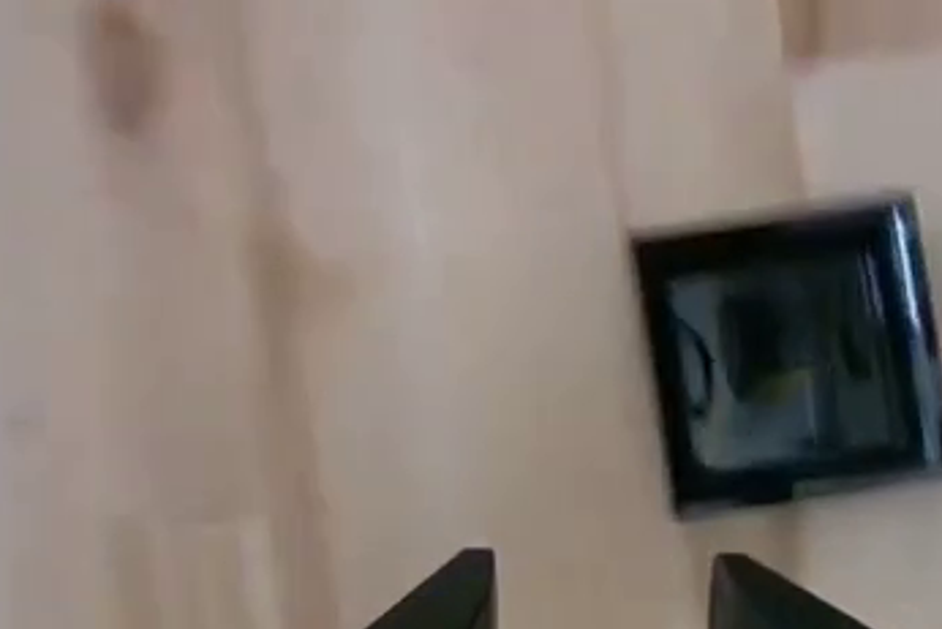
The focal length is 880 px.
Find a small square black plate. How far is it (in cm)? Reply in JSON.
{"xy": [782, 298], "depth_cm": 20.1}
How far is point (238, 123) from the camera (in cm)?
21.1
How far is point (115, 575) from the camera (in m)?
0.207
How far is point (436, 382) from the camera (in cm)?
20.9
